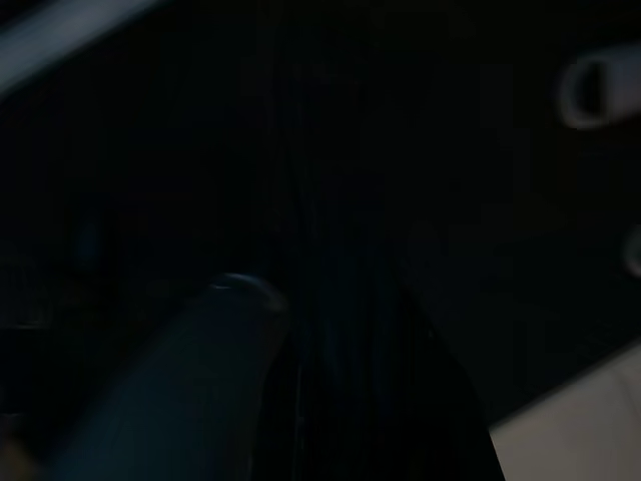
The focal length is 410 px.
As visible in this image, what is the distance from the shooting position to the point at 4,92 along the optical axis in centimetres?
56.2

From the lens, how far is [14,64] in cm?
56.1

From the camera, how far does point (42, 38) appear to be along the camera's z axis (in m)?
0.560

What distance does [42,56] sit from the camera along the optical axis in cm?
56.2

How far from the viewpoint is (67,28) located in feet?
1.838

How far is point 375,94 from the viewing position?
603 mm

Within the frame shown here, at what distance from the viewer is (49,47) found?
0.562m

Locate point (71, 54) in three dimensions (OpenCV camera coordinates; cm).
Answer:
(-35.2, -25.3, 56.3)

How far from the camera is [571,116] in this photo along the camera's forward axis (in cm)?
64.8

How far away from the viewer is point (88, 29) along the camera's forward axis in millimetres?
562
